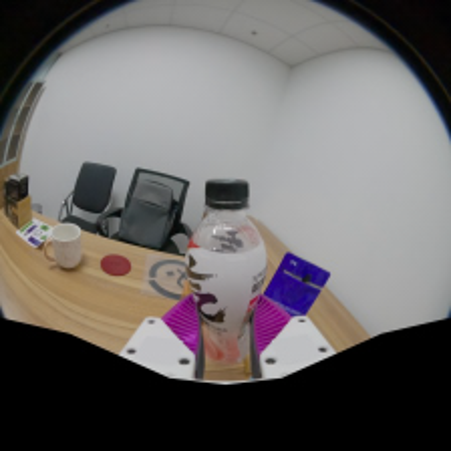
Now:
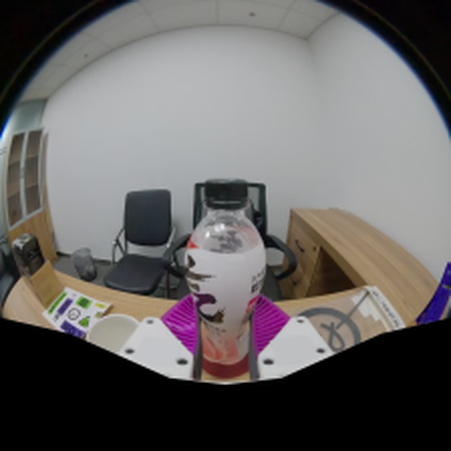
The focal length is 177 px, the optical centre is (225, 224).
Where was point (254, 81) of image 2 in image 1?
[218, 94]
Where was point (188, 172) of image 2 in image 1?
[135, 157]
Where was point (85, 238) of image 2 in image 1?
[40, 195]
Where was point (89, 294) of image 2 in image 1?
[48, 223]
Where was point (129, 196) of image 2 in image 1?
[85, 165]
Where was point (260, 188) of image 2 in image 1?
[185, 183]
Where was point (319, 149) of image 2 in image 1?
[252, 165]
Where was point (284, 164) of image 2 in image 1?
[216, 170]
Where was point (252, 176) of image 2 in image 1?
[186, 173]
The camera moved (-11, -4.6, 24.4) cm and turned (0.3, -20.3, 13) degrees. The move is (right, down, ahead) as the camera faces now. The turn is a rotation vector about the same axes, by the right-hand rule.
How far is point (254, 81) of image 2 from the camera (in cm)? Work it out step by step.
In image 1: (218, 94)
Lens distortion: too large to triangulate
Depth by eye ~ 105.6 cm
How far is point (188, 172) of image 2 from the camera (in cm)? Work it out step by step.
In image 1: (135, 157)
Lens distortion: too large to triangulate
Depth by eye ~ 131.2 cm
